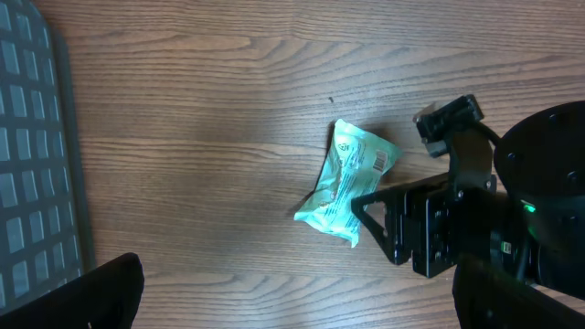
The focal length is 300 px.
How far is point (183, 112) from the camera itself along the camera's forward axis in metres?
0.348

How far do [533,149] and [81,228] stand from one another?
427mm

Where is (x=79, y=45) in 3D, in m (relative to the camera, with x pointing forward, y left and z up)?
(0.340, 0.248, 0.139)

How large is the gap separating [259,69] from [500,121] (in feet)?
0.972

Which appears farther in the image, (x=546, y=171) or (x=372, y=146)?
(x=372, y=146)

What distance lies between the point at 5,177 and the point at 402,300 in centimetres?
42.5

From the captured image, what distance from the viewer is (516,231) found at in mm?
188

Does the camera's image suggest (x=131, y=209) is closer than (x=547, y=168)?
No

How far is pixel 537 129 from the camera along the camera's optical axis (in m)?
0.148

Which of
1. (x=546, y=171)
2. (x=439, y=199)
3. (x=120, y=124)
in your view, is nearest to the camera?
(x=546, y=171)

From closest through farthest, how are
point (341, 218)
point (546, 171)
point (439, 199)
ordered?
point (546, 171), point (439, 199), point (341, 218)

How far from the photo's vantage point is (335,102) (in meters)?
0.350

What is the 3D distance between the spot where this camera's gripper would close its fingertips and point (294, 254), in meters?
0.278

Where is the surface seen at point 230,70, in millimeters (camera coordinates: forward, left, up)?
(345, 74, 110)

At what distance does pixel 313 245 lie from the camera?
0.362 metres

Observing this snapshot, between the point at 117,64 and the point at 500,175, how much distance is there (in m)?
0.385

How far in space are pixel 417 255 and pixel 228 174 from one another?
0.730 feet

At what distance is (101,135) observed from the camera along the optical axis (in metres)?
0.348

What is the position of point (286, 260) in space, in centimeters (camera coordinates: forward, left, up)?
(36.3, 0.9, -11.7)

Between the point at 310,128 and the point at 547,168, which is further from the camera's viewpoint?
the point at 310,128

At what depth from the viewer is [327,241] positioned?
14.27 inches

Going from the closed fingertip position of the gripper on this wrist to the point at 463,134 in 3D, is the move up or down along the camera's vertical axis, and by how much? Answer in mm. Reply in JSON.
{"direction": "up", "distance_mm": 57}

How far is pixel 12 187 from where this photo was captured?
248mm

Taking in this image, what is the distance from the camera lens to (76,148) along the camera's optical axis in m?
0.345

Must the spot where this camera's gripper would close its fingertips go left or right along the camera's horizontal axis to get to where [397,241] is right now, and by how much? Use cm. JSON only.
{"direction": "right", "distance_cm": 8.3}

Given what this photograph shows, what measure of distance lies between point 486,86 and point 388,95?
0.120 metres

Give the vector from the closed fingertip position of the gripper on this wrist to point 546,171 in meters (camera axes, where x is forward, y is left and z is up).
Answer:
(0.037, -0.115, 0.031)
